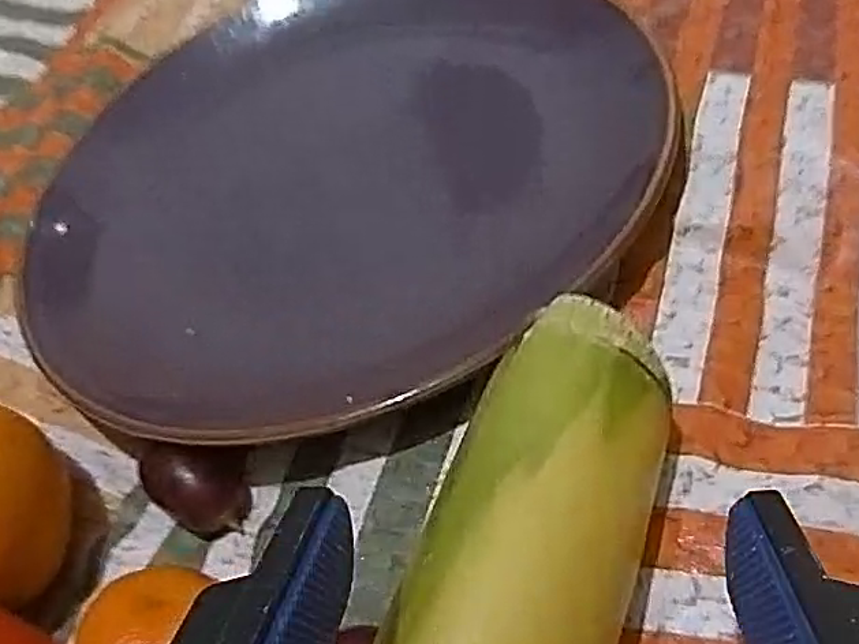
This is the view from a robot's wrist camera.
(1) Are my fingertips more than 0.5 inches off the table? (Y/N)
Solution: Y
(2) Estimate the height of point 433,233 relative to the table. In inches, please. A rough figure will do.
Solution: approximately 0 inches
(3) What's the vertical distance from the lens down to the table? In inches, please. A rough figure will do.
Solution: approximately 6 inches
